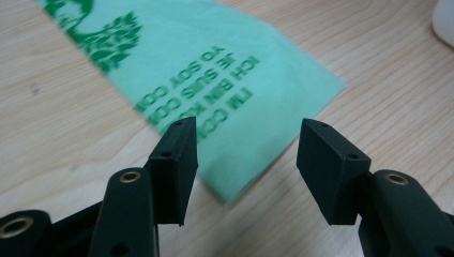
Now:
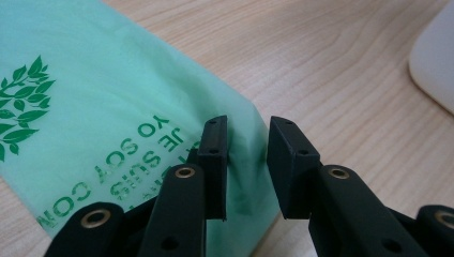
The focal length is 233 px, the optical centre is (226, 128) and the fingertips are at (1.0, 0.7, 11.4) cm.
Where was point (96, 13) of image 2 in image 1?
out of view
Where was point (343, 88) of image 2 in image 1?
[374, 38]
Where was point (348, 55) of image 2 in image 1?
[379, 16]
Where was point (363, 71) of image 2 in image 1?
[392, 27]
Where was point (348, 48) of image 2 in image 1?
[379, 11]
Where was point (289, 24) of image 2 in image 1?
out of view
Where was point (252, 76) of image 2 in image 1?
[300, 28]
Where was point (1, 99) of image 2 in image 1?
[105, 35]
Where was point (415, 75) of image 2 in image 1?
[438, 31]
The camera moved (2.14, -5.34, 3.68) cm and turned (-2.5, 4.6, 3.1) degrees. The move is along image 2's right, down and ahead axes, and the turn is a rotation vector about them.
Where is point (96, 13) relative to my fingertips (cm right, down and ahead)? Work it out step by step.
In image 1: out of view, so can't triangulate
Depth by eye: about 14.6 cm
Right of the camera = (x - centre x) * depth / focal length = (96 - 226) * 14.6 / 233 = -8.1 cm
Down from the camera = (y - centre y) * depth / focal length = (13 - 128) * 14.6 / 233 = -7.2 cm
Offset = (right, down, depth) - fingertips = (-8.1, -7.2, 14.6) - (1.0, 0.7, 11.4) = (-9.1, -7.9, 3.2) cm
If I closed now, would that point be between the fingertips? no
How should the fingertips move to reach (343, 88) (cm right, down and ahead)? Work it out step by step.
In image 1: (374, 38)
Lens distortion: small
Without the rotation = (374, 38) rotated by (2.5, -4.6, -3.1) degrees = (346, 23)
Shift in y = 23 - 88 = -65 px
Pixels from centre = 23 - 128 = -105 px
Depth = (focal length * move down - pixels from centre * move ahead) / shift = (233 * (-5.34) - (-105) * 3.68) / (-65) = (-1244.22 - (-386.4)) / (-65) = -857.82 / (-65) = 13.2 cm
Right of the camera = (x - centre x) * depth / focal length = (343 - 226) * 13.2 / 233 = 6.6 cm
Down from the camera = (y - centre y) * depth / focal length = (88 - 128) * 13.2 / 233 = -2.3 cm
Offset = (right, down, depth) - fingertips = (6.6, -2.3, 13.2) - (1.0, 0.7, 11.4) = (5.6, -3.0, 1.8) cm
If I closed now, would that point be between the fingertips? no
